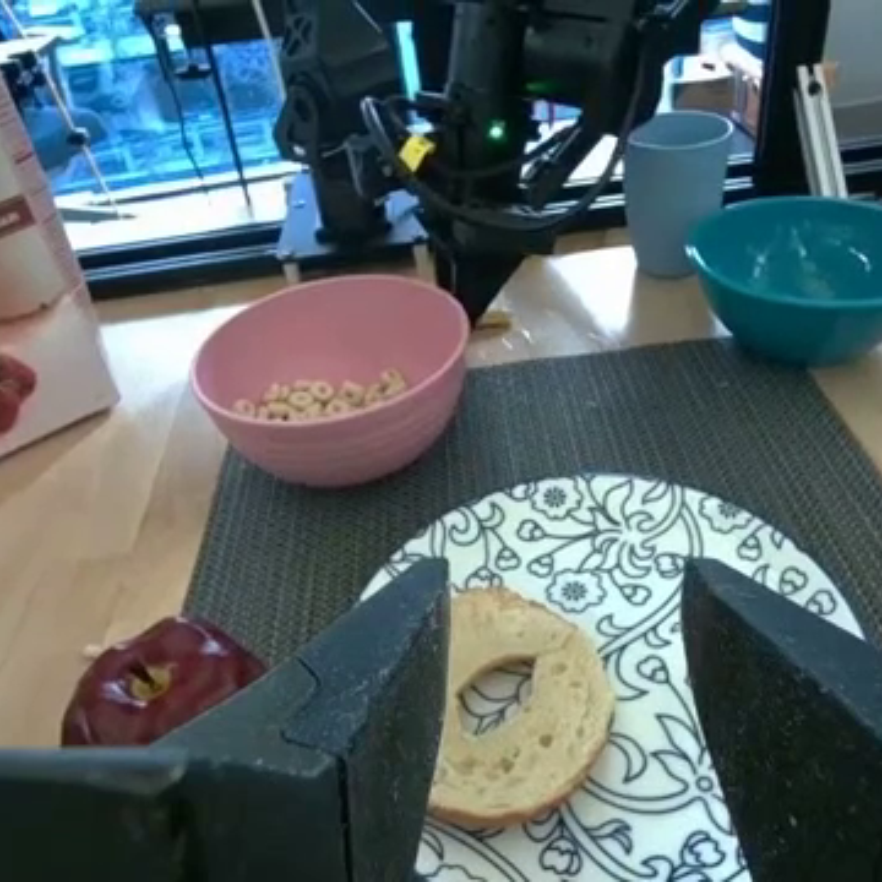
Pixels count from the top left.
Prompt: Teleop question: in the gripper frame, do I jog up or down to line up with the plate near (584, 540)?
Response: down

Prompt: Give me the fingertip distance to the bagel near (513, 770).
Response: 194 mm

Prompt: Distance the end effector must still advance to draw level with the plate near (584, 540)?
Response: 249 mm

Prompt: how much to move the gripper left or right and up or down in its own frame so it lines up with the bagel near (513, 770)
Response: left by 2 mm, down by 146 mm

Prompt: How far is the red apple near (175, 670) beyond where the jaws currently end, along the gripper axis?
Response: 124 mm

